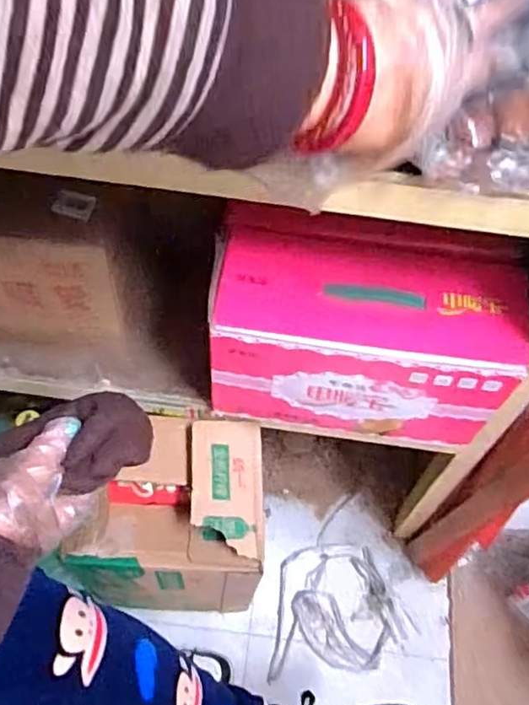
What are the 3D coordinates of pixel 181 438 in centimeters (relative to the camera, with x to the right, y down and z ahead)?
(-9.9, 11.1, 71.9)

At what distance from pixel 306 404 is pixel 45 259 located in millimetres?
318

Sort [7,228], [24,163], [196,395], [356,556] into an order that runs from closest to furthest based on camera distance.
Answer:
1. [24,163]
2. [7,228]
3. [196,395]
4. [356,556]

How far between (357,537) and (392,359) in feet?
1.695

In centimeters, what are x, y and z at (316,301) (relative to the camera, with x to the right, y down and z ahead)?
(5.0, -4.1, 60.7)

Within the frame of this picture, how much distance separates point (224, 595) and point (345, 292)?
0.466 meters

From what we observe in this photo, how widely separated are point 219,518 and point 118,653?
0.862 ft

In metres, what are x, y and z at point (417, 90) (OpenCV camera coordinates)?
(0.076, -0.125, 0.333)

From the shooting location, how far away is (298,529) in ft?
3.265

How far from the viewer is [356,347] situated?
577 mm

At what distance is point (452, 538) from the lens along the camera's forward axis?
87.7cm

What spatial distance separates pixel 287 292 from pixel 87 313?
0.785 ft

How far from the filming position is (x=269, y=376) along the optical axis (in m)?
0.633

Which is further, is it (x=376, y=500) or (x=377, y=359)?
(x=376, y=500)

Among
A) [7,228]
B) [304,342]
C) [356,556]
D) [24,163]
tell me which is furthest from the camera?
[356,556]

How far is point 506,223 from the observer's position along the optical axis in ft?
1.527

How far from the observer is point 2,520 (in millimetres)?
330

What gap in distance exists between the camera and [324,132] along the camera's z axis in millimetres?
322

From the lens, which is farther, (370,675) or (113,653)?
(370,675)

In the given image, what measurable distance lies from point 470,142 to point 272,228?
0.860 ft

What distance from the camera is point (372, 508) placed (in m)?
1.028

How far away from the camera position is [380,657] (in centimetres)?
87.8

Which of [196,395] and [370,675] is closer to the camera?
[196,395]
